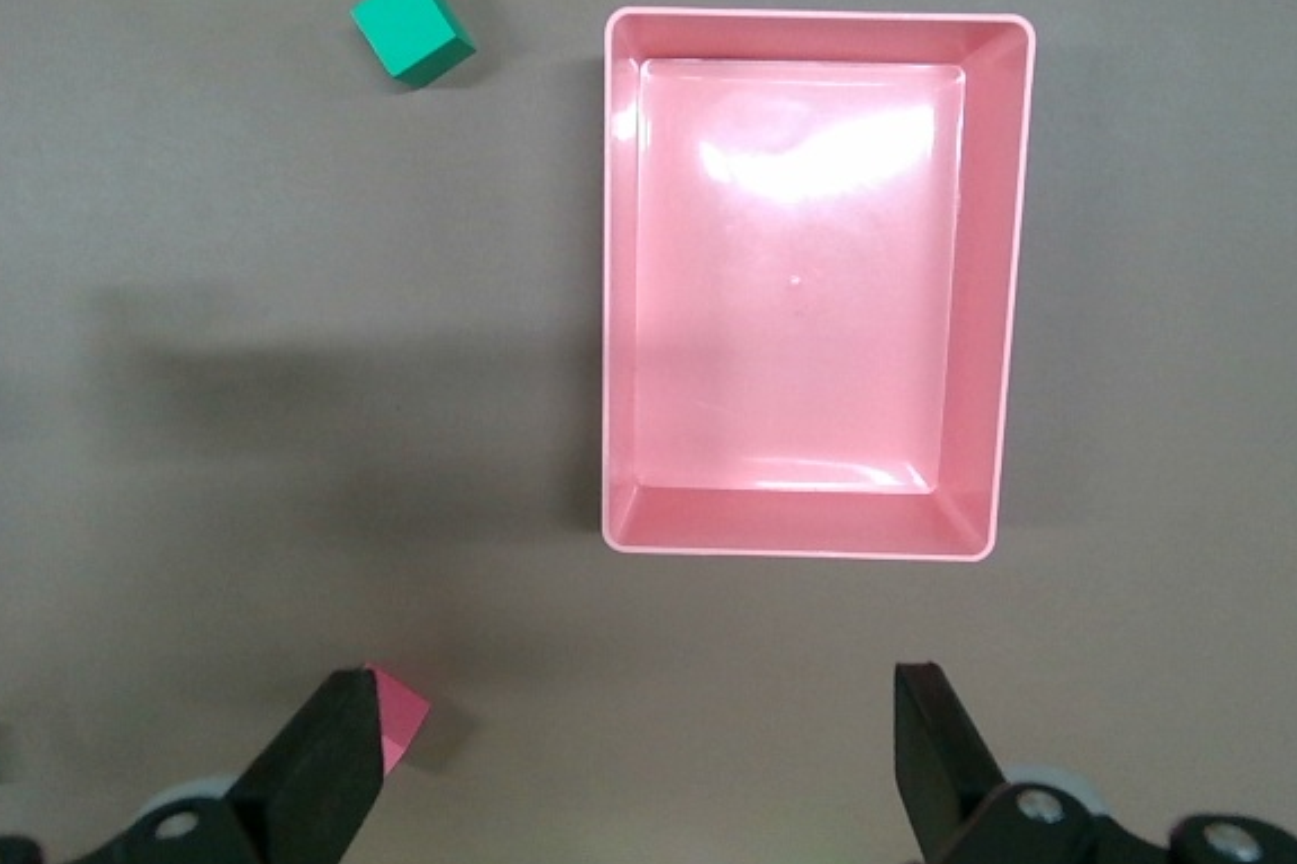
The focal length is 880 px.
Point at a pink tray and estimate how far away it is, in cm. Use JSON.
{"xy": [1004, 289], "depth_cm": 51.0}
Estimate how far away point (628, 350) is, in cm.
60.1
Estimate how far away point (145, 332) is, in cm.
62.9
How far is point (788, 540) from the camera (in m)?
0.55
